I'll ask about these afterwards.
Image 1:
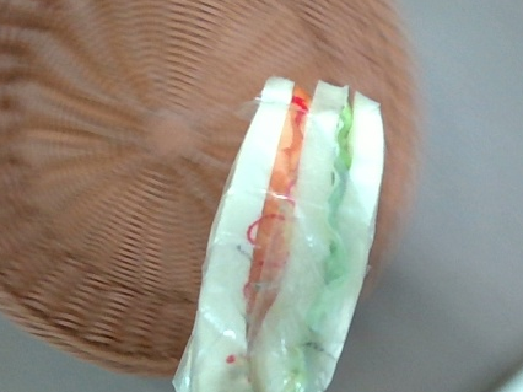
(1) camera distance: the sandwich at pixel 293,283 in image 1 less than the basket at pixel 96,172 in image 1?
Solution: Yes.
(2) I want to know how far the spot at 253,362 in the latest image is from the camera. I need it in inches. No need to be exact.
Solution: 4 inches.
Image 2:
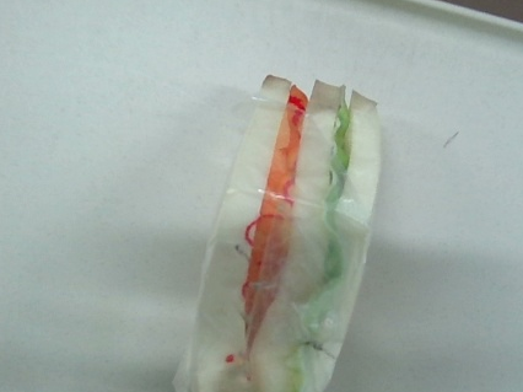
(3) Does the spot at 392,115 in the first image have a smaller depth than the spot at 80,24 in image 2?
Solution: No.
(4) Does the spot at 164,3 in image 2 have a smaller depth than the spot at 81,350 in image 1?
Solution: Yes.
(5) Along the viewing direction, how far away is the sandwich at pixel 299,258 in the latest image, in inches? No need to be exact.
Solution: 5 inches.
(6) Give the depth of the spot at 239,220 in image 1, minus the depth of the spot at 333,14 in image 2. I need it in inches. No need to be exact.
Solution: -4 inches.
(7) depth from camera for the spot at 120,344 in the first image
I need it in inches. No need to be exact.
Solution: 12 inches.
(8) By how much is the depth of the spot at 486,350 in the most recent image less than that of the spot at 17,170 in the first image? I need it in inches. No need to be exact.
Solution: 4 inches.
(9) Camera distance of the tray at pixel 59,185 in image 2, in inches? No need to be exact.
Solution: 9 inches.
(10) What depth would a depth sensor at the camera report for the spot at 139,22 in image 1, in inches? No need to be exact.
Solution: 12 inches.
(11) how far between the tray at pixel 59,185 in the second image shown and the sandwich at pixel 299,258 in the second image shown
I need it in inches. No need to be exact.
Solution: 6 inches.
